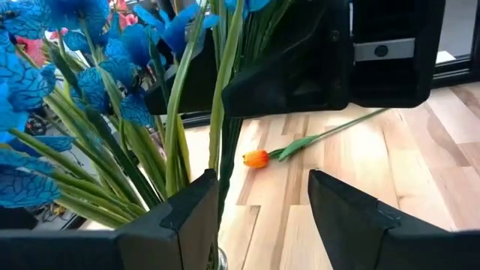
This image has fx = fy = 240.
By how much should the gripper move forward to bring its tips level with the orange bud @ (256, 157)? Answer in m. 0.288 meters
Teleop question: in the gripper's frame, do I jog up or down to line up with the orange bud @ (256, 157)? down
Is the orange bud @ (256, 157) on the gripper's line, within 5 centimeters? no
